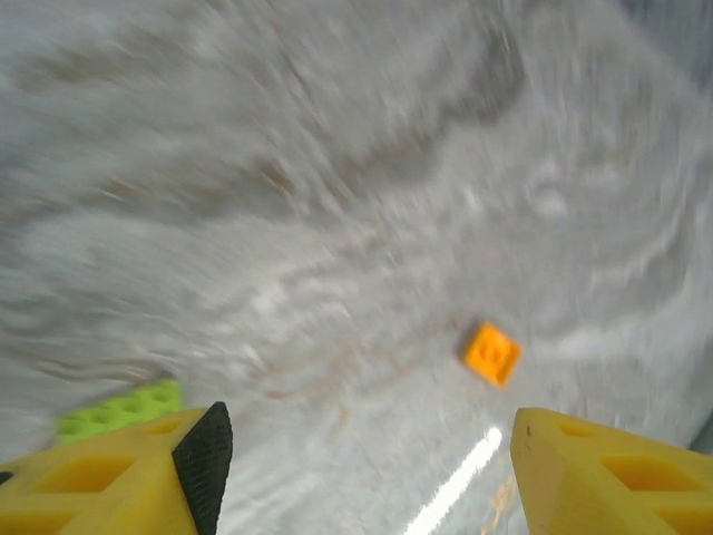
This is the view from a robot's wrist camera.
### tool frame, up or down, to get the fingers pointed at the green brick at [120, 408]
down

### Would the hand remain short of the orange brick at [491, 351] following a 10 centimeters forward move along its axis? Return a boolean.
true

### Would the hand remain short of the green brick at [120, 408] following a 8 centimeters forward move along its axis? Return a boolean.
true

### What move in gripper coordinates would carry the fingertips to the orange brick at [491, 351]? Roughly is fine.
right 0.09 meters; down 0.11 meters; forward 0.18 meters

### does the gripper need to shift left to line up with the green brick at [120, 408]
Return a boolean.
true

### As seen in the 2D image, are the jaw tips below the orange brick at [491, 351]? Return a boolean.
true

